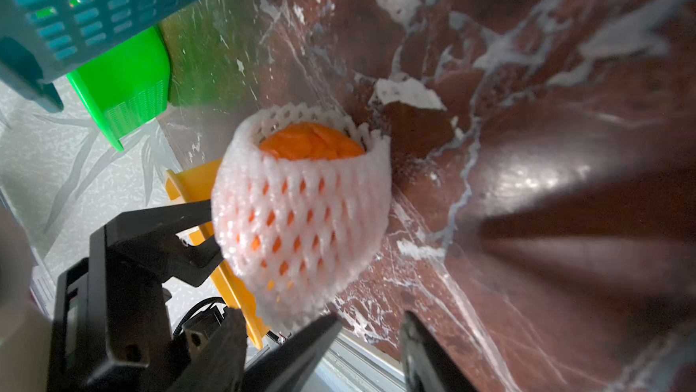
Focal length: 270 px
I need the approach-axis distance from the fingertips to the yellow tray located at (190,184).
107 mm.
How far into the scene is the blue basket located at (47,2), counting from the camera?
93 mm.
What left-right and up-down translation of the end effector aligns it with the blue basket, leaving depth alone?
Left 95 mm, up 95 mm.
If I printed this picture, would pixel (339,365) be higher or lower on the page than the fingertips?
Lower.
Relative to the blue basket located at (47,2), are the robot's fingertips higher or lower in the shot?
Lower.
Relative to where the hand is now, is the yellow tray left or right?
Left.
